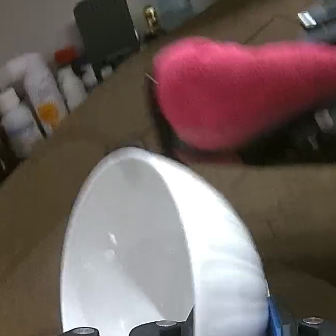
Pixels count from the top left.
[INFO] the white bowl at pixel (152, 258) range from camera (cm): 16.6
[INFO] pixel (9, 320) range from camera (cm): 24.7
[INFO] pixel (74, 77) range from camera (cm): 48.6
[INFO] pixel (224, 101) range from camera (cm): 17.4
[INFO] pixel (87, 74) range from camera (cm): 49.5
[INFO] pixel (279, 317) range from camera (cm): 11.0
